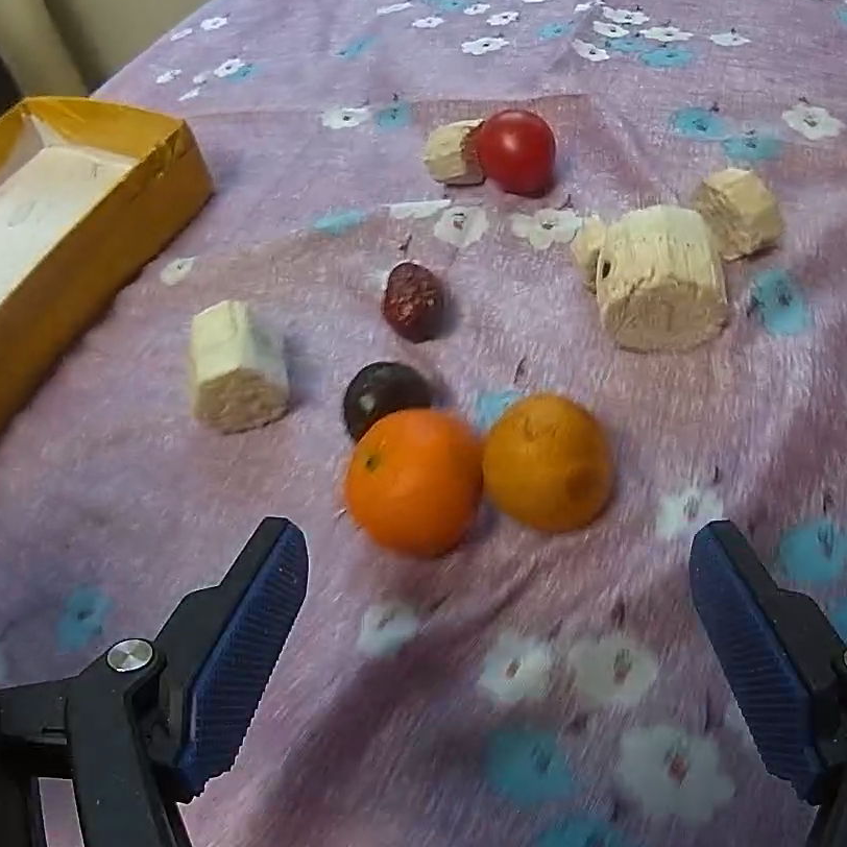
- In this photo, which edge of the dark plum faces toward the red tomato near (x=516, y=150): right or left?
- right
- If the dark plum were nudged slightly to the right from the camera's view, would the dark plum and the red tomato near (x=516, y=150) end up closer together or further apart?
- closer together
